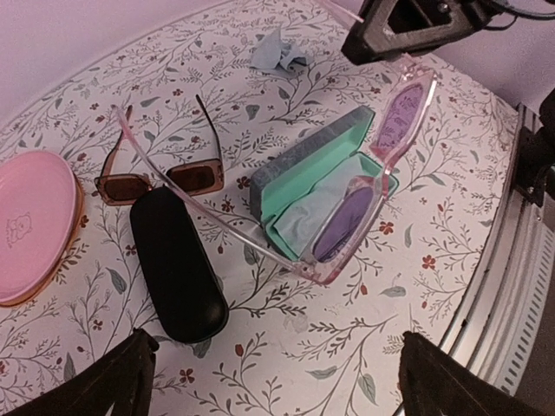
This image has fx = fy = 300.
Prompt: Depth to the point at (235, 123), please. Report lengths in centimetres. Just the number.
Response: 38.1

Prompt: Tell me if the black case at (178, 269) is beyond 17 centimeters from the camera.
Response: yes

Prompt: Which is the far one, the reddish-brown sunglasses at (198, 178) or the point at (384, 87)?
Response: point at (384, 87)

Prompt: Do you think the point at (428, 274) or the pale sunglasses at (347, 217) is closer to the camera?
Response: pale sunglasses at (347, 217)

